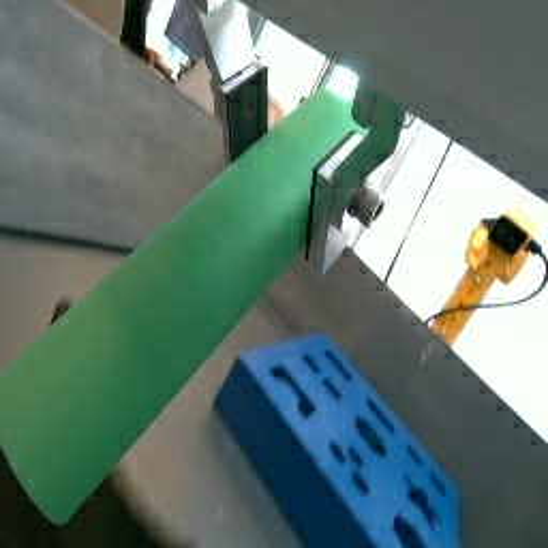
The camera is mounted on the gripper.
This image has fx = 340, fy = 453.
Ranking pixel (x=298, y=236) and pixel (x=309, y=521) by distance from the camera, which comes out farther?
Answer:
Pixel (x=309, y=521)
Ranking pixel (x=358, y=290) and pixel (x=88, y=375) by distance from the camera, which comes out farther?
Answer:
Pixel (x=358, y=290)
Ranking pixel (x=24, y=114) and pixel (x=200, y=343) by distance from the camera, which comes out farther?
Answer:
Pixel (x=24, y=114)
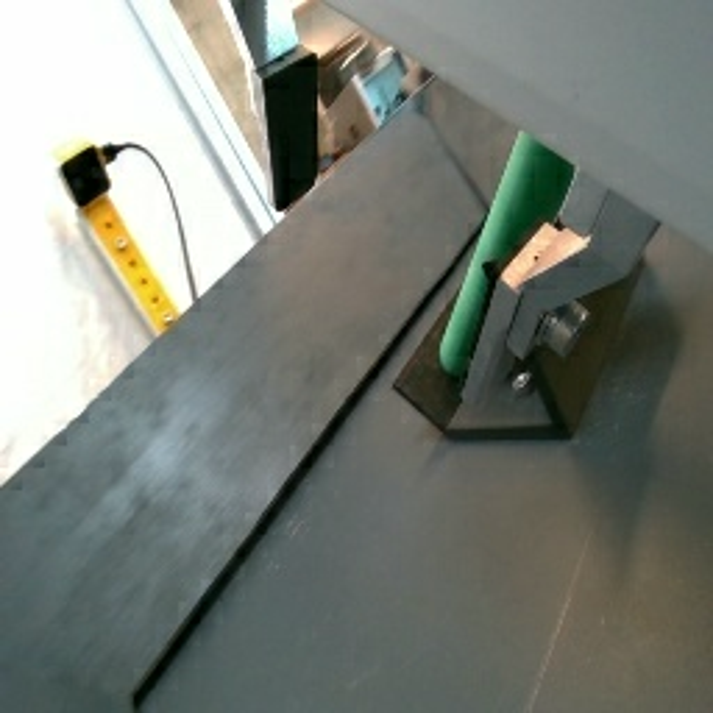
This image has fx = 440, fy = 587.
Ranking pixel (x=474, y=614) and pixel (x=349, y=435) by distance from the camera, which comes out farther?
Answer:
Pixel (x=349, y=435)
Ranking pixel (x=563, y=449) and pixel (x=82, y=569) by distance from the camera, which comes out farther?
Answer:
Pixel (x=82, y=569)
Ranking pixel (x=513, y=536) and pixel (x=330, y=140) by distance from the camera, which comes out farther?
Answer:
Pixel (x=330, y=140)
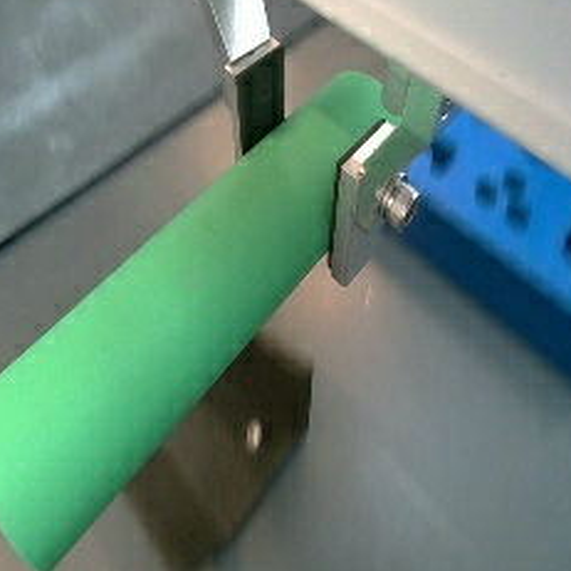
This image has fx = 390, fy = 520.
Ranking pixel (x=174, y=265) and pixel (x=567, y=164) by distance from the camera, which comes out farther?
Answer:
Pixel (x=174, y=265)
Ranking pixel (x=495, y=40) and pixel (x=404, y=156) by distance from the camera, which comes out farther?
Answer:
Pixel (x=404, y=156)
Ranking pixel (x=85, y=100) and pixel (x=117, y=295) by distance from the camera, which comes out farther?
Answer:
Pixel (x=85, y=100)
